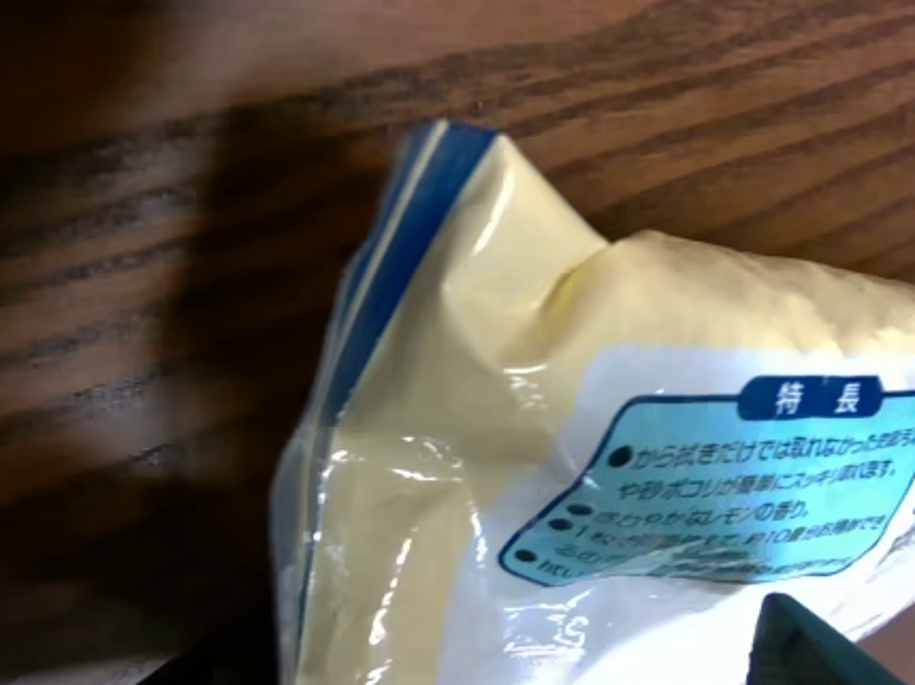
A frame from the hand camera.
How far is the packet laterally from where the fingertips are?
16 mm to the right
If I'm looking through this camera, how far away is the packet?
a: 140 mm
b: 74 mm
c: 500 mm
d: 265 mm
b
